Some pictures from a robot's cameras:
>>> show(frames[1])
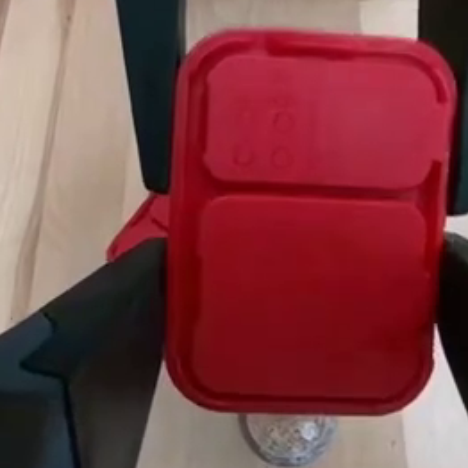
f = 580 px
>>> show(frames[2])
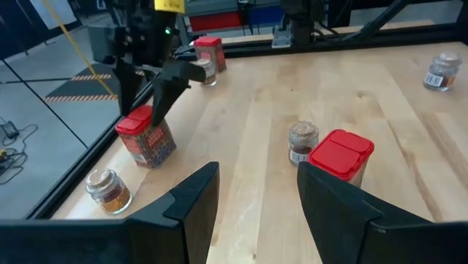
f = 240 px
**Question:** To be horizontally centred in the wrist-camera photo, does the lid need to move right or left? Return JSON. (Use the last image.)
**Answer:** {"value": "left"}

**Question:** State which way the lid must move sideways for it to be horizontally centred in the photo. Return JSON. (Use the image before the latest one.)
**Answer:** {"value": "left"}

